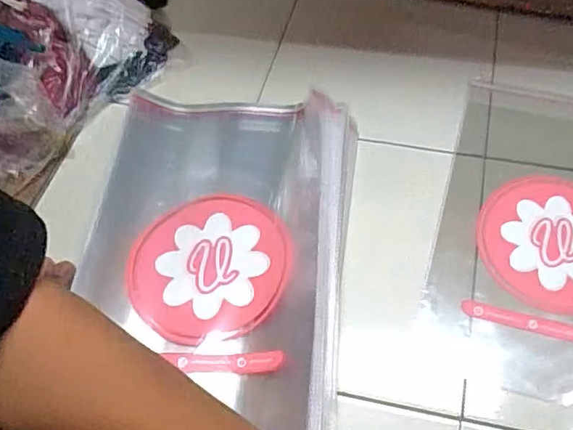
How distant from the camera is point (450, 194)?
58.7 centimetres

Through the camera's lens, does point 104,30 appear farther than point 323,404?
Yes

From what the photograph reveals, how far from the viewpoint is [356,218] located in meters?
0.59

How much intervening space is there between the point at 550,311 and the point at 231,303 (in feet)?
1.07

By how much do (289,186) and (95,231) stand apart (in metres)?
0.26

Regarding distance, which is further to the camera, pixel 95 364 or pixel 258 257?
pixel 258 257

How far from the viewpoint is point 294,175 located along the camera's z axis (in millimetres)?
645

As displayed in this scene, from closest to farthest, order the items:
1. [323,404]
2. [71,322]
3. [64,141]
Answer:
[71,322], [323,404], [64,141]

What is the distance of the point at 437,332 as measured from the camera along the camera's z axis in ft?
1.67

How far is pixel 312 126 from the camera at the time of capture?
613mm

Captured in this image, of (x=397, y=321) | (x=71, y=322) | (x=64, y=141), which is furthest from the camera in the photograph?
(x=64, y=141)

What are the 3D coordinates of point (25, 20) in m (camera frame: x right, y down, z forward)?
(-0.317, -0.238, 0.670)

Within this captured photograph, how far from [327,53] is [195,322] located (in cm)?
41.9

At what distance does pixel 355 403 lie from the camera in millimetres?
487

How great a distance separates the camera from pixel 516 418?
0.46 metres

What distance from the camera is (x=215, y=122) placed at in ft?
2.11

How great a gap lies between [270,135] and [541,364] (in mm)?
389

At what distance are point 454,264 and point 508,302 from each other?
67mm

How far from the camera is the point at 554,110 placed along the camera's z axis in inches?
24.56

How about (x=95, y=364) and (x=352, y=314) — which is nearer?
(x=95, y=364)

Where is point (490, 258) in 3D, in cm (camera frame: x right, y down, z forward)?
(22.2, 4.7, 54.3)

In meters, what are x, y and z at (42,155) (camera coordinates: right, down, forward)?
(-0.285, -0.071, 0.648)

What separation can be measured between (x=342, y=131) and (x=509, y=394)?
13.33 inches
